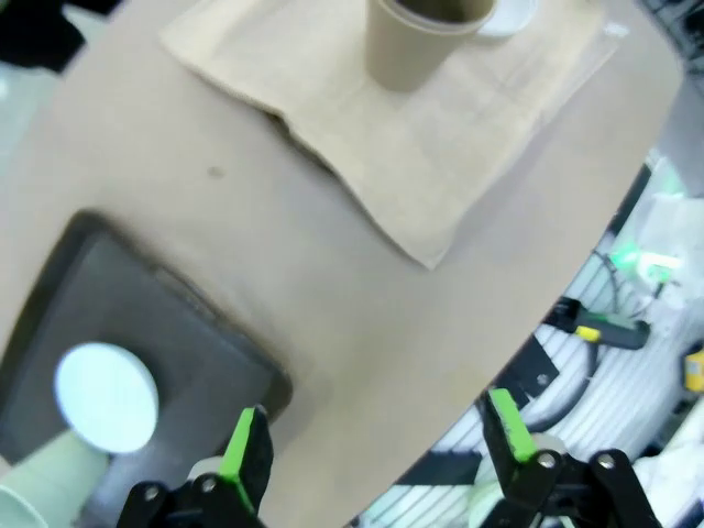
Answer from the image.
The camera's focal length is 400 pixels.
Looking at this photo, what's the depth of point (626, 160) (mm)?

Maybe 397 mm.

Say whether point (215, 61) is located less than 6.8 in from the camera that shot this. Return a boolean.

False

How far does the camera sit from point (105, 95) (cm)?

That's 34.0 cm.

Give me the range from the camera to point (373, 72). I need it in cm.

It's about 33.7 cm away.

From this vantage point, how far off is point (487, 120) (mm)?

364 mm.

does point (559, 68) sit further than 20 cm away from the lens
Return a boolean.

True

